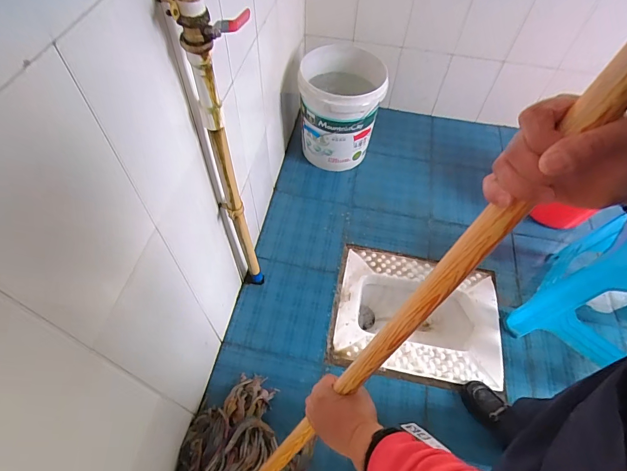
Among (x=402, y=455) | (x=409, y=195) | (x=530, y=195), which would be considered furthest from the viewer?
(x=409, y=195)

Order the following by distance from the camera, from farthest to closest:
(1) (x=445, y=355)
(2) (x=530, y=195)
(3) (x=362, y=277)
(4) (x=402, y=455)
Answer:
(3) (x=362, y=277), (1) (x=445, y=355), (4) (x=402, y=455), (2) (x=530, y=195)

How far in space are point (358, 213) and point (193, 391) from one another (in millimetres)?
800

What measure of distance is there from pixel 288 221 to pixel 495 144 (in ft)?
3.140

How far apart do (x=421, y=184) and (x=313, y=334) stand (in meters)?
0.743

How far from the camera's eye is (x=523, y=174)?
0.861 ft

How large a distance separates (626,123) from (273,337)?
3.258 feet

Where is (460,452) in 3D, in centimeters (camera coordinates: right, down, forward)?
(35.2, 52.0, 88.1)

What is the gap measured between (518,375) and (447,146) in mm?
934

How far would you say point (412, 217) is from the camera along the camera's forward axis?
54.00 inches

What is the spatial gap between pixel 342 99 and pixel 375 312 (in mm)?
721

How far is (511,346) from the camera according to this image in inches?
43.76

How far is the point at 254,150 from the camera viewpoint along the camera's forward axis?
4.553 feet

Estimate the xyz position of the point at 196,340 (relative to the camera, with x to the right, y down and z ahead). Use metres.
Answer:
(-0.295, 0.263, 0.926)

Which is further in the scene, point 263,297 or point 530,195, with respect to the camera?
point 263,297

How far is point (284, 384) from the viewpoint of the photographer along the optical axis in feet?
3.331

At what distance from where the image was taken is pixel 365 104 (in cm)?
119.3

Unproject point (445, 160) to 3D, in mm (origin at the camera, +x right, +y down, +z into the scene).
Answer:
(544, -312, 1519)

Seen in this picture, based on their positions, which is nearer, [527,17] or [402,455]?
[402,455]

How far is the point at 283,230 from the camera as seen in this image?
1.296 m

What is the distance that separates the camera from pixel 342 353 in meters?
1.087

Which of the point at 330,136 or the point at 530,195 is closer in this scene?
the point at 530,195

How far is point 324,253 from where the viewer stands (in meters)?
1.272
